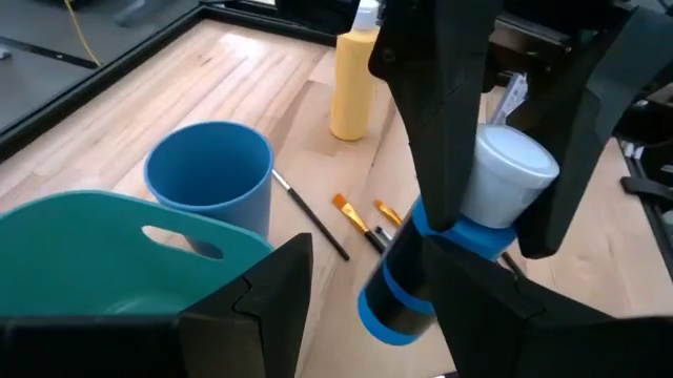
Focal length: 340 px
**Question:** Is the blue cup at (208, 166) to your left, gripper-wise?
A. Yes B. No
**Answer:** A

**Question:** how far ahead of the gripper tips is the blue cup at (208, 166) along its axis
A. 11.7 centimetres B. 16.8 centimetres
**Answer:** B

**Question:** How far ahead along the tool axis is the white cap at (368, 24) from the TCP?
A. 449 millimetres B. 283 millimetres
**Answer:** B

